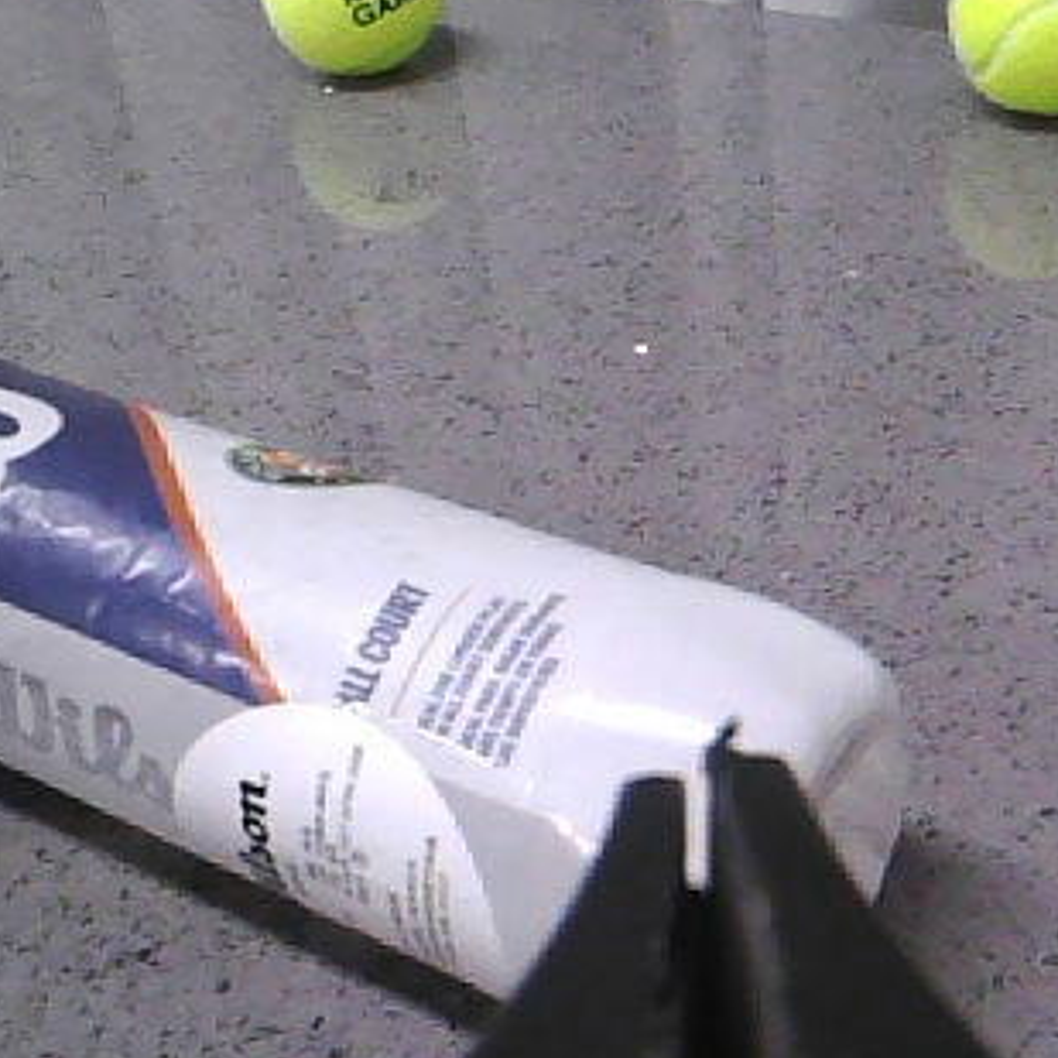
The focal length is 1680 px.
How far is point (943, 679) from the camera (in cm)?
35.5
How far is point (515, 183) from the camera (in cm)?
57.3
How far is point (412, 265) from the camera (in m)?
0.527
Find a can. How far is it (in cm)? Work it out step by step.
Pixel: (371, 693)
Endpoints: (269, 884), (398, 486)
Apparent span = √((398 - 269)² + (884 - 486)²) = 418 px
True span ≈ 6.8 cm
Distance = focal length · true span / apparent span = 1680 · 6.8 / 418 = 27.3 cm
